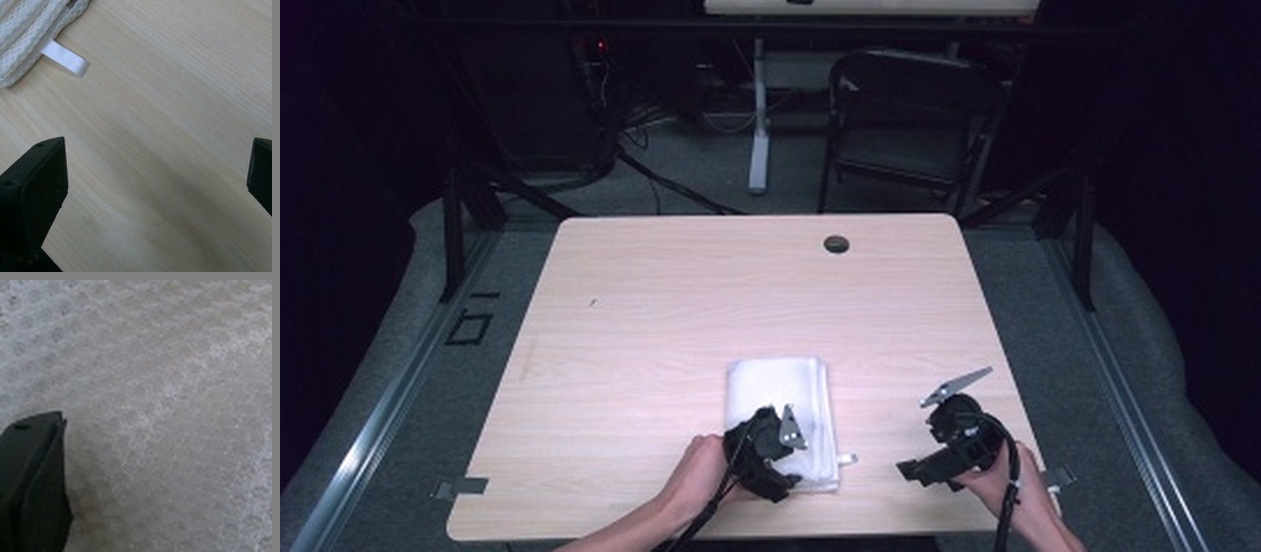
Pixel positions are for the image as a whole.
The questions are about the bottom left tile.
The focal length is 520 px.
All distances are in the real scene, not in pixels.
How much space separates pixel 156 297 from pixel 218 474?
0.04 meters

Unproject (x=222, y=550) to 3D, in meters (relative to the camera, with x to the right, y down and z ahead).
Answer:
(0.016, 0.025, 0.092)

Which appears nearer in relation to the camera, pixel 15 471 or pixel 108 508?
pixel 15 471

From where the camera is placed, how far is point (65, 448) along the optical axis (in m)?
0.10

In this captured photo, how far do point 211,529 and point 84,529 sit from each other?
0.03 meters

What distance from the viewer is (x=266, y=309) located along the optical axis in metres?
0.10

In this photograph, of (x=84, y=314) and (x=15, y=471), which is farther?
(x=84, y=314)

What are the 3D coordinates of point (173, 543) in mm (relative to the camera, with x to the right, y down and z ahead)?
(7, 24, 96)

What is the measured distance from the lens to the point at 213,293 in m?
0.10

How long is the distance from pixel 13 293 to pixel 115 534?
57mm

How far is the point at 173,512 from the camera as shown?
9.8cm

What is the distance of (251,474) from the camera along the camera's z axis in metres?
0.09

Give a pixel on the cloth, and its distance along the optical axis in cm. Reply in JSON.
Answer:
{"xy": [165, 407], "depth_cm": 10.4}

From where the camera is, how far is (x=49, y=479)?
0.290 feet

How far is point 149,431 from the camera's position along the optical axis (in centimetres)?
10.4

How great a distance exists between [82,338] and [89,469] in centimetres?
2.7

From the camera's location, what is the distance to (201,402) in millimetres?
102
